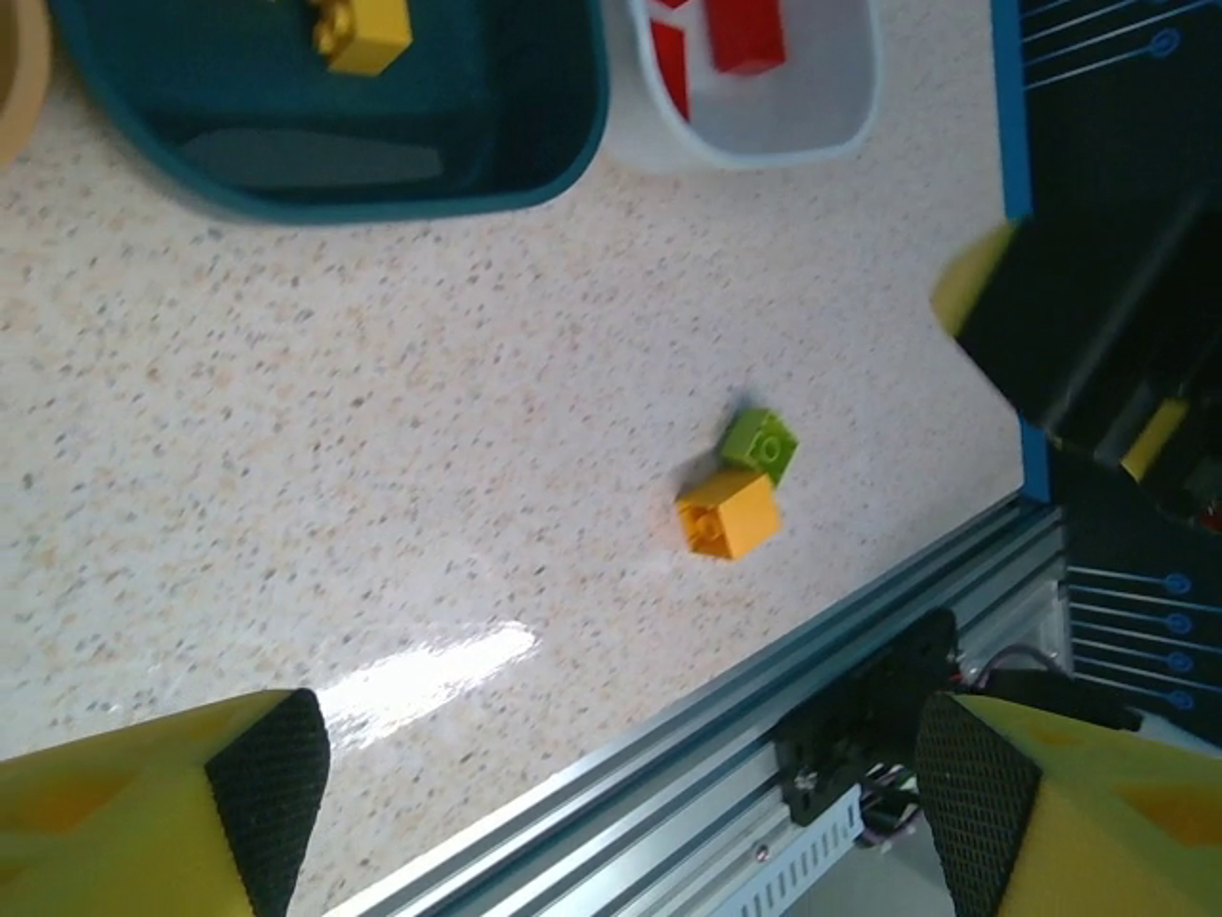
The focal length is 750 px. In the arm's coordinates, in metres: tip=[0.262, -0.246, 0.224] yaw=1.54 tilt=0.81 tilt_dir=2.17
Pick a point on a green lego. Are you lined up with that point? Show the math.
Green lego: pixel (760, 444)
Going straight down, the gripper lands at: (232, 541)
Offset right in the image ≈ 0.251 m
Offset up in the image ≈ 0.032 m
Image right, in the arm's axes = (cos(yaw), sin(yaw)) = (cos(1.54), sin(1.54)) = (0.031, 1.000)
Image up, in the arm's axes = (-sin(yaw), cos(yaw)) = (-1.000, 0.031)
Move = offset right * image right + offset up * image up = 0.251 * (0.031, 1.000) + 0.032 * (-1.000, 0.031) = (-0.024, 0.252) m
Goal = tip + move = (0.262, -0.246) + (-0.024, 0.252) = (0.238, 0.006) m
Distance to move = sqrt((-0.024)^2 + 0.252^2) = 0.253 m
Lined up (within 0.02 m)? 0.253 >= 0.02, so no
